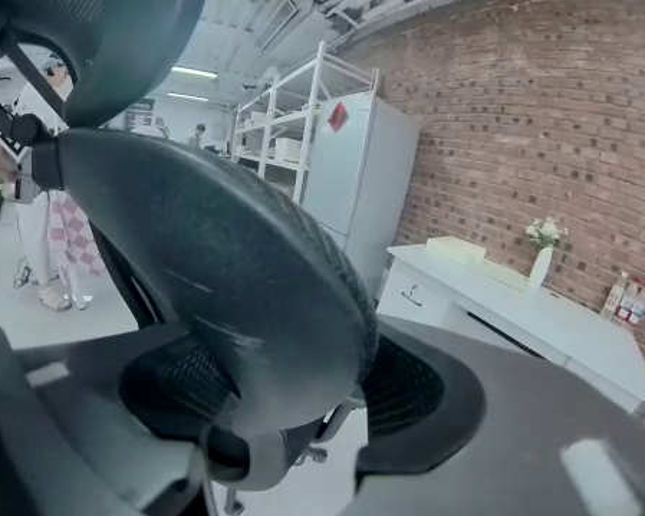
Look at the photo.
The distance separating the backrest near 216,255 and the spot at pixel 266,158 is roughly 2.4 m.
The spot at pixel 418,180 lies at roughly 1.5 m from the camera.
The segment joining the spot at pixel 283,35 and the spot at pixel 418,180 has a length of 2.4 m.
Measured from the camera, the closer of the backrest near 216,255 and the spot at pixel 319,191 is the backrest near 216,255.
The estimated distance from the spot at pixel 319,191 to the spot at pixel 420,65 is 1.3 m.
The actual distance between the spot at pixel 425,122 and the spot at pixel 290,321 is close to 1.8 m.
